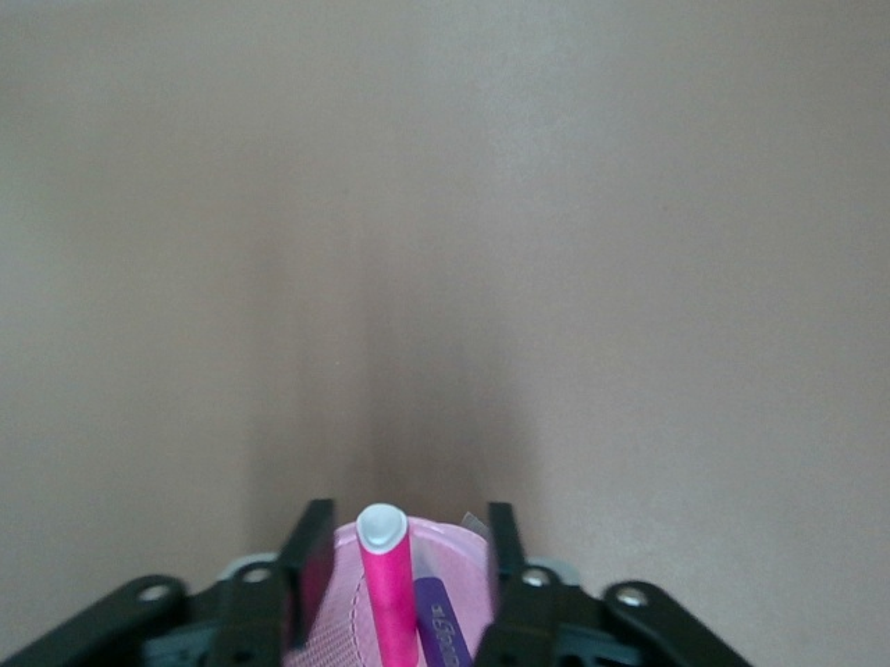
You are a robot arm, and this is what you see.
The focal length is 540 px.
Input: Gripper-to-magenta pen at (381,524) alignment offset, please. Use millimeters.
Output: Move the gripper 10 mm left and 2 mm up.
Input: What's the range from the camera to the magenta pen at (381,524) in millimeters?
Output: Approximately 165 mm.
